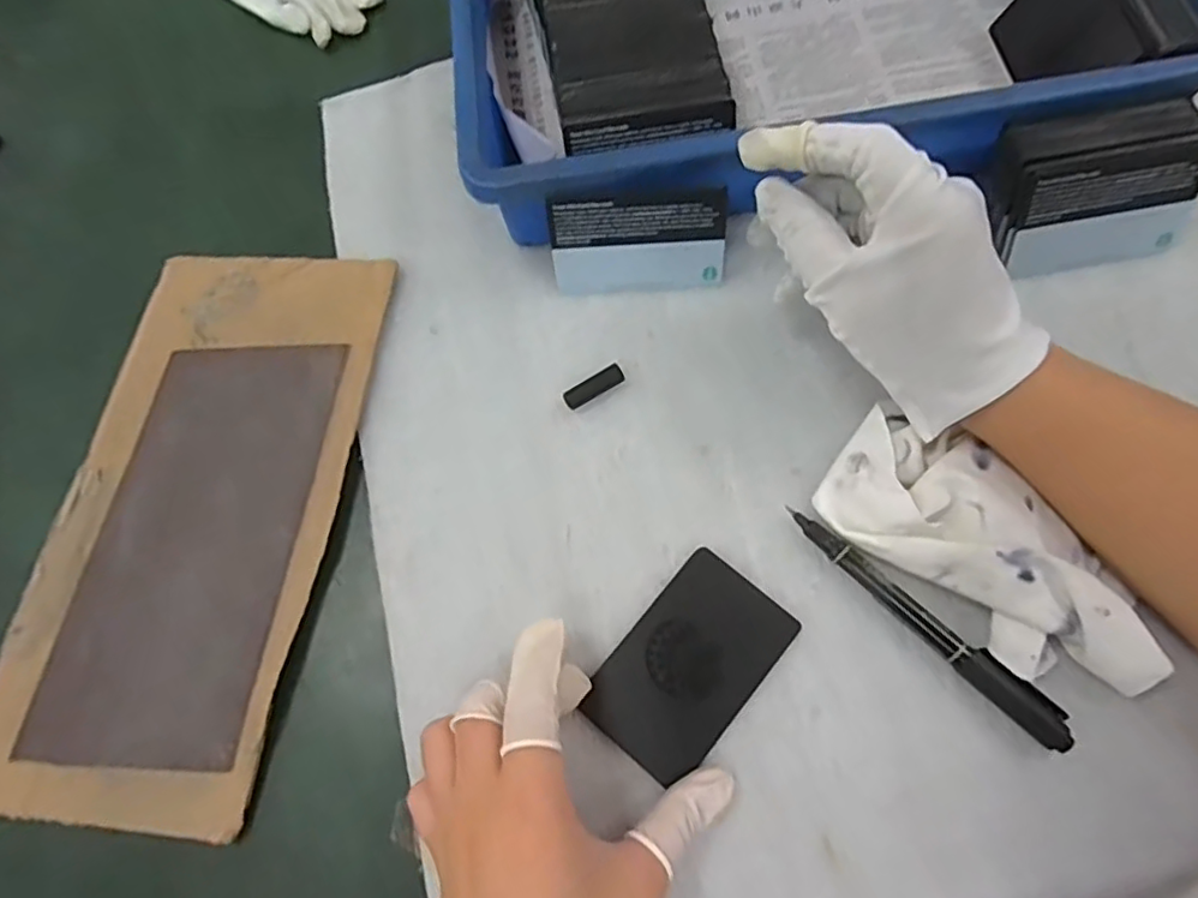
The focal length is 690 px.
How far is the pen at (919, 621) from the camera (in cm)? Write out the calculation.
Edge pixels: (792, 508), (1072, 744)
Real size across the line of sight ≈ 15.2 cm
Size in the image = √((1072 − 792)² + (744 − 508)²) = 366 px
Depth = focal length × real size ÷ size in the image = 690 × 15.2 ÷ 366 = 28.7 cm
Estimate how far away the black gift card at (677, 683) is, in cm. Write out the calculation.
Edge pixels: (759, 588), (625, 753)
Real size across the line of sight ≈ 8.8 cm
Size in the image = √((759 − 625)² + (753 − 588)²) = 213 px
Depth = focal length × real size ÷ size in the image = 690 × 8.8 ÷ 213 = 28.5 cm
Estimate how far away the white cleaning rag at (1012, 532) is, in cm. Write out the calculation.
Edge pixels: (851, 436), (1161, 681)
Real size across the line of sight ≈ 16.4 cm
Size in the image = √((1161 − 851)² + (681 − 436)²) = 395 px
Depth = focal length × real size ÷ size in the image = 690 × 16.4 ÷ 395 = 28.6 cm
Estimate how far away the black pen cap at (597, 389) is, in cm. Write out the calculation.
Edge pixels: (565, 403), (622, 370)
Real size across the line of sight ≈ 3.2 cm
Size in the image = √((622 − 565)² + (403 − 370)²) = 66 px
Depth = focal length × real size ÷ size in the image = 690 × 3.2 ÷ 66 = 33.5 cm
